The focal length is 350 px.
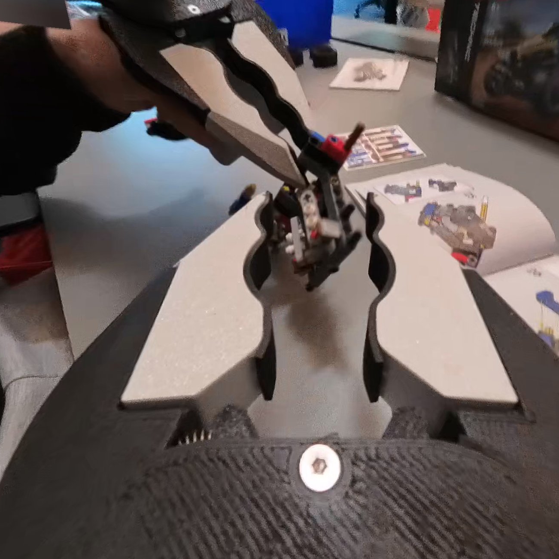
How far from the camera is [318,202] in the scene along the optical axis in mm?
181

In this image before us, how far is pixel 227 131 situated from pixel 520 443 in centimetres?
17.4

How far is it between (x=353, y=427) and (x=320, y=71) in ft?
1.830

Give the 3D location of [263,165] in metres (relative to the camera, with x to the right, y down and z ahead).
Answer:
(-0.008, -0.066, 0.190)

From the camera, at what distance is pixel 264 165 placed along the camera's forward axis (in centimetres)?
18.9

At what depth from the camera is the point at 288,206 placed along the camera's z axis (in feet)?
0.650

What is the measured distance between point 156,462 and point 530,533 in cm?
5.1

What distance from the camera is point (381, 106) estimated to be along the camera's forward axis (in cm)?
41.2

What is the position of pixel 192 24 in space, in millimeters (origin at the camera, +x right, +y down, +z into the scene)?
(-48, -143, 179)

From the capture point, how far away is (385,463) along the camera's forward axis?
5.3cm

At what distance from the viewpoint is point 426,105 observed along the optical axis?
0.399 meters

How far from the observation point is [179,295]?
0.089 metres

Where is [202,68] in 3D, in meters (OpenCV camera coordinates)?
(-0.040, -0.115, 0.176)

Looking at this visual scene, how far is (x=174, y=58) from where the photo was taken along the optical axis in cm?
17.2

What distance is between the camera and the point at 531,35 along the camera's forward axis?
0.894ft
